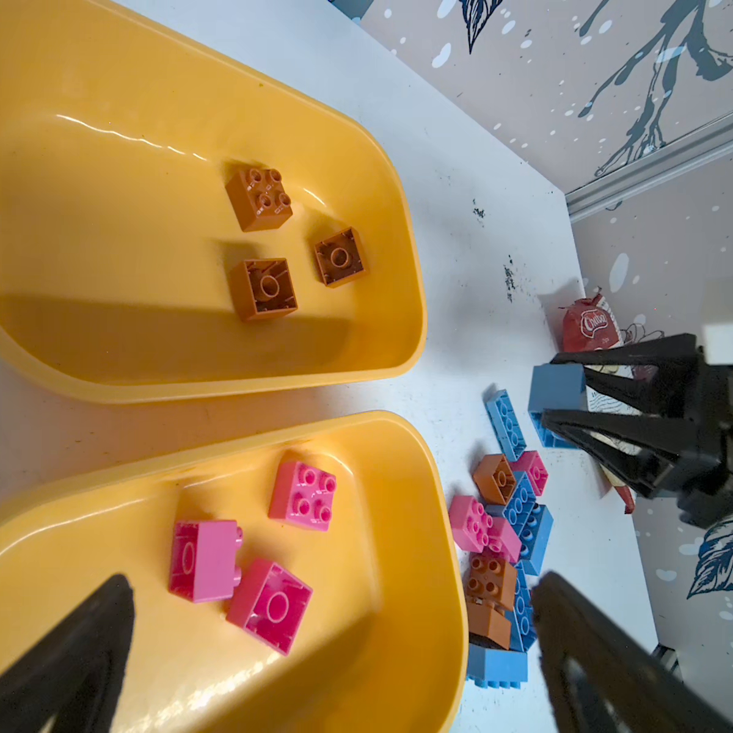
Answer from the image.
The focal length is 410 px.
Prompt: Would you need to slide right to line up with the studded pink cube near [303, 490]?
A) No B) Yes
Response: A

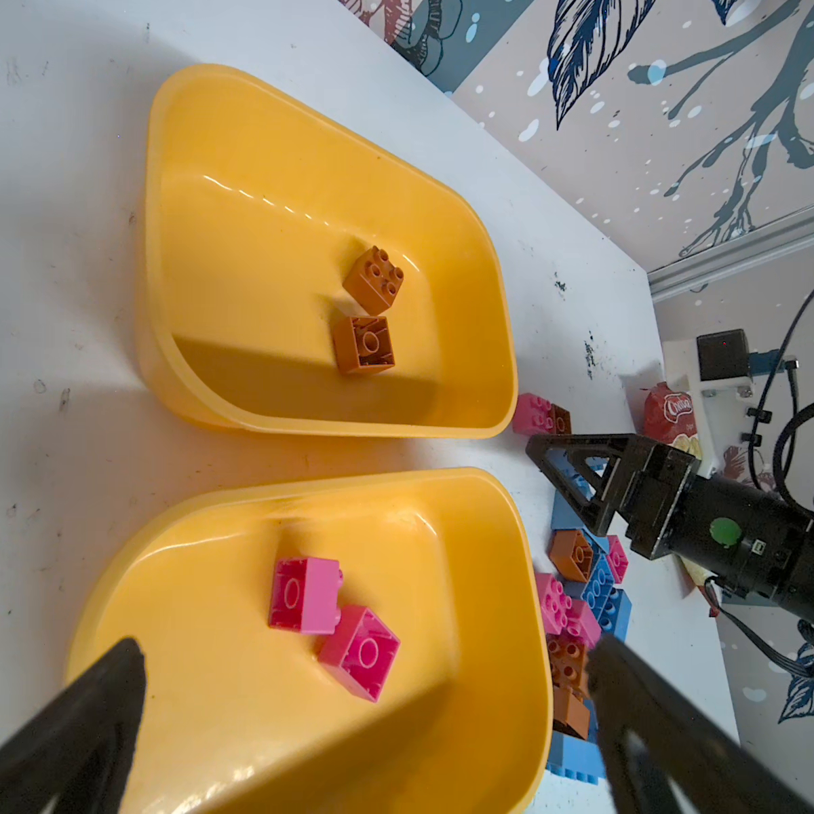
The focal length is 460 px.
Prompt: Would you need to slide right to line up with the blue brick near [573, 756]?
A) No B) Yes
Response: B

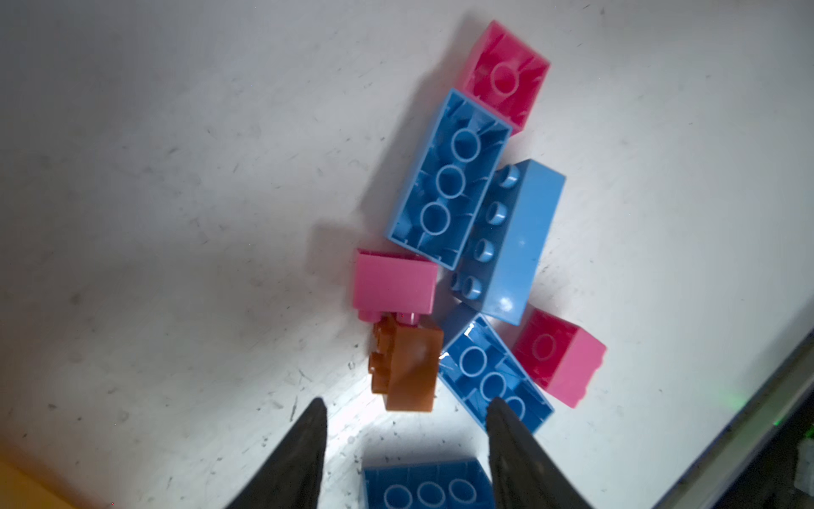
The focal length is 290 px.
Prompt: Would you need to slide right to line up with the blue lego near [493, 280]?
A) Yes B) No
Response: A

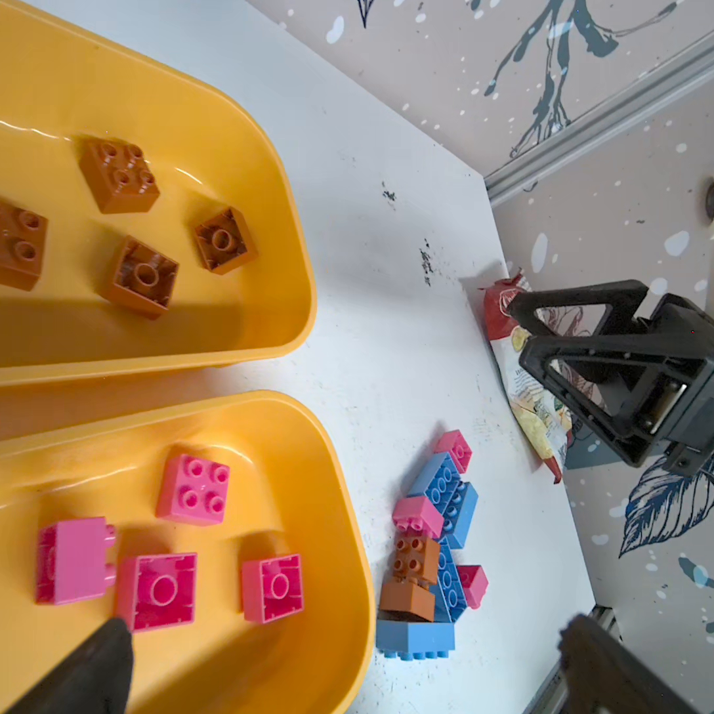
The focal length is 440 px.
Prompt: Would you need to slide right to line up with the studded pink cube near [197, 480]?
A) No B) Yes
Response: A

